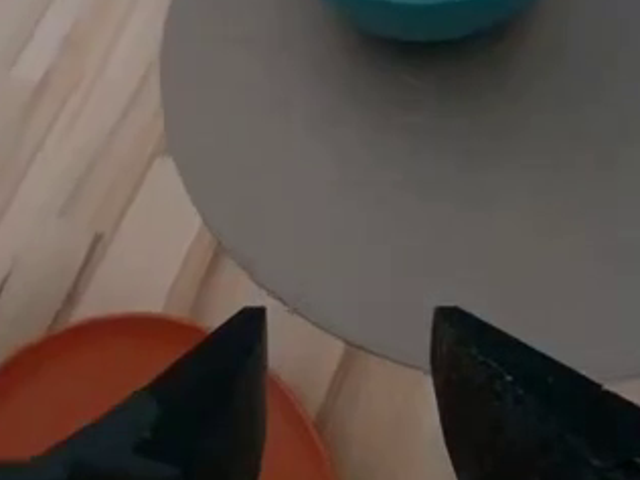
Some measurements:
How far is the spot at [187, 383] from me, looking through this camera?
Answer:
7.6cm
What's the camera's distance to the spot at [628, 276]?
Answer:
30.3cm
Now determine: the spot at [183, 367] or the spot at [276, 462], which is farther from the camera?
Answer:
the spot at [276, 462]
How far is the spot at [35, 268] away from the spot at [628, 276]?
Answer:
29.5cm
